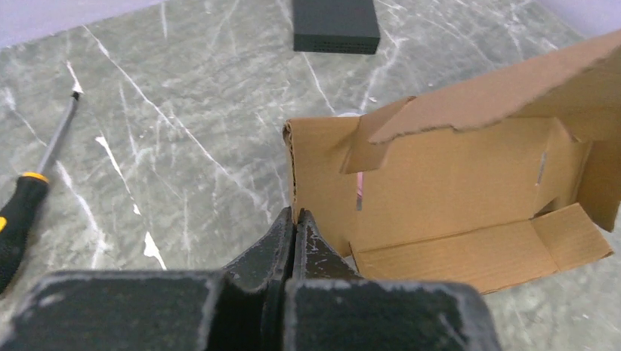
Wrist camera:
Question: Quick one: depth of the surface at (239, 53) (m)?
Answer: About 0.374m from the camera.

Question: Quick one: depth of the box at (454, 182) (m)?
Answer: About 0.224m from the camera.

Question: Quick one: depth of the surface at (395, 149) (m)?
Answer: About 0.204m from the camera.

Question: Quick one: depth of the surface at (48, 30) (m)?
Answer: About 0.359m from the camera.

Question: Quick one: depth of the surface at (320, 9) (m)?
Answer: About 0.386m from the camera.

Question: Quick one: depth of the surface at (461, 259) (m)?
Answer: About 0.231m from the camera.

